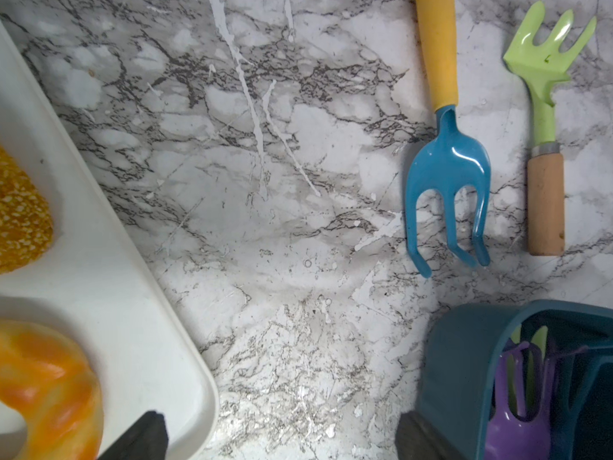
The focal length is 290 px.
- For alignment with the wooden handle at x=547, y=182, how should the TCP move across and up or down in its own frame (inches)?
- right 8.7 inches, up 1.4 inches
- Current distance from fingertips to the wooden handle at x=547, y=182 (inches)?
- 11.1 inches
